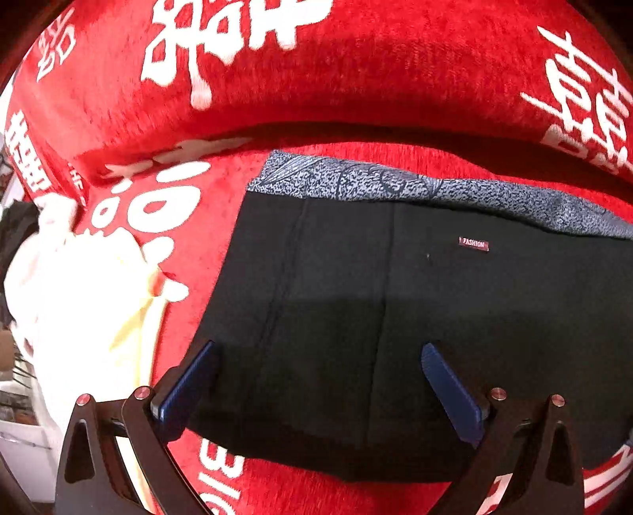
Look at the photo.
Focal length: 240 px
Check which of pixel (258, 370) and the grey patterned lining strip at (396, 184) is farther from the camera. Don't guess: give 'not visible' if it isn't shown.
The grey patterned lining strip at (396, 184).
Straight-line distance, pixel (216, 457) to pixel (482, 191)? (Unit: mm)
248 mm.
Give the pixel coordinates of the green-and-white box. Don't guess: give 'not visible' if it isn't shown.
not visible
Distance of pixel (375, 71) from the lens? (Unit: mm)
131 mm.
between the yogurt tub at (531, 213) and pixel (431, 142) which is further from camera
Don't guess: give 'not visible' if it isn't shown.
not visible
